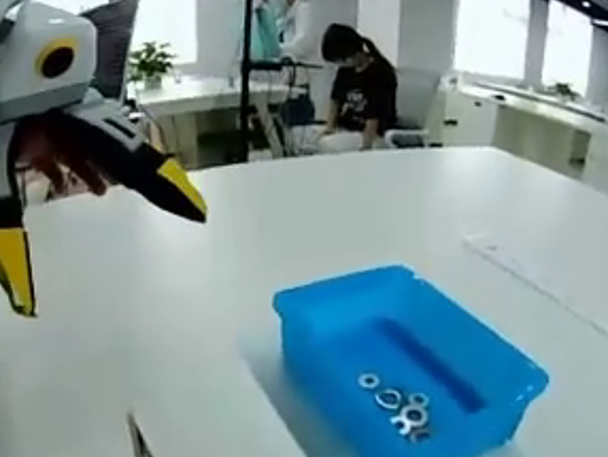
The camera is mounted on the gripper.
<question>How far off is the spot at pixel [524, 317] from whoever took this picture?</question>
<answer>397 millimeters.</answer>
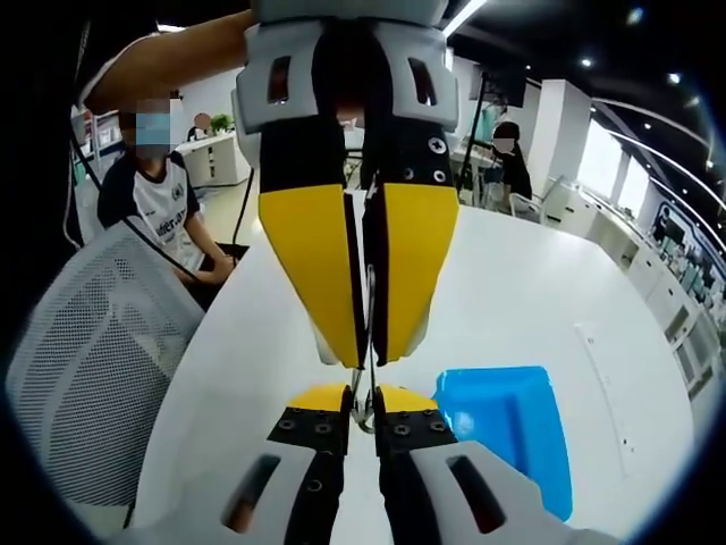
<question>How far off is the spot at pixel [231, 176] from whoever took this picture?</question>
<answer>2695 millimeters.</answer>
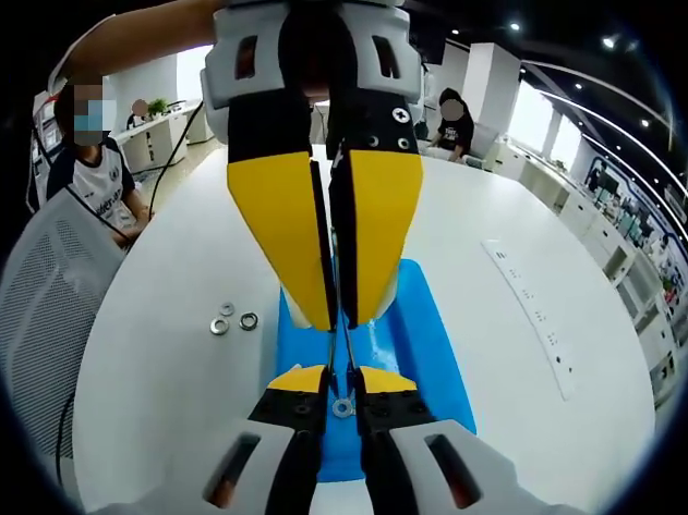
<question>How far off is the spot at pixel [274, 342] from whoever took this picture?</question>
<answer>188 millimeters.</answer>
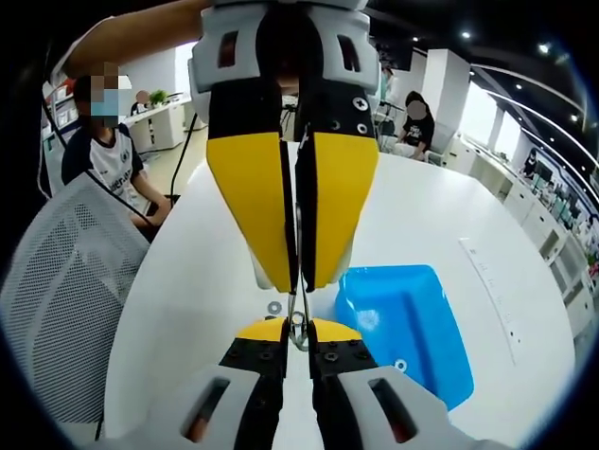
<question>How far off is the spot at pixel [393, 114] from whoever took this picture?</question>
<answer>1749 millimeters.</answer>
